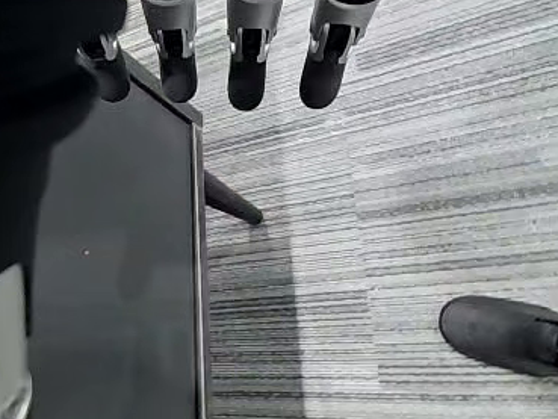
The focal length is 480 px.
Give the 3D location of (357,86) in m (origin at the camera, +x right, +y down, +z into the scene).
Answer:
(0.099, -0.158, 0.639)

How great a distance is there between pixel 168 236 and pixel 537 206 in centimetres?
39.6

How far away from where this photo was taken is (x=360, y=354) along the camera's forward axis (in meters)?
0.56

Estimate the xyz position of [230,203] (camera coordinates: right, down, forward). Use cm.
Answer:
(-5.7, -0.7, 55.9)

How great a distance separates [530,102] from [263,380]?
0.44 metres

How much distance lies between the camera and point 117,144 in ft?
1.02

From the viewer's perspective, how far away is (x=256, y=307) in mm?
615

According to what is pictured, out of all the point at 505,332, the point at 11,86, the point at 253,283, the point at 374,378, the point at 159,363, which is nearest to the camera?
the point at 11,86

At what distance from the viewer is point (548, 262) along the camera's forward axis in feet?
1.73

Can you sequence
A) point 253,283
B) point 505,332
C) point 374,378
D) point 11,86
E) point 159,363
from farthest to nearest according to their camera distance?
point 253,283
point 374,378
point 505,332
point 159,363
point 11,86

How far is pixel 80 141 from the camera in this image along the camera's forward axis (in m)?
0.28

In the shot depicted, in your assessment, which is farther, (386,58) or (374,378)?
(386,58)

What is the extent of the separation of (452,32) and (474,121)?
0.389 ft

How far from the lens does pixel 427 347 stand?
0.54m

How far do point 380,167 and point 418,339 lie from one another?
0.20 m

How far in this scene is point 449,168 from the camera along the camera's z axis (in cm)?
57.7

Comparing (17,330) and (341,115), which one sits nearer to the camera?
(17,330)

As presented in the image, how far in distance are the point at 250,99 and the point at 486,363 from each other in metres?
0.45

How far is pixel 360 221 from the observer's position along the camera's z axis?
0.59m

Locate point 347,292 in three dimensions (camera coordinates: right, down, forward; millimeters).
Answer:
(78, 98, 581)

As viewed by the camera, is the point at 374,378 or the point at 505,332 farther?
the point at 374,378

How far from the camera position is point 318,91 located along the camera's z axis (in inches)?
6.83

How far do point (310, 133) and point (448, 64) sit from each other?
0.582ft
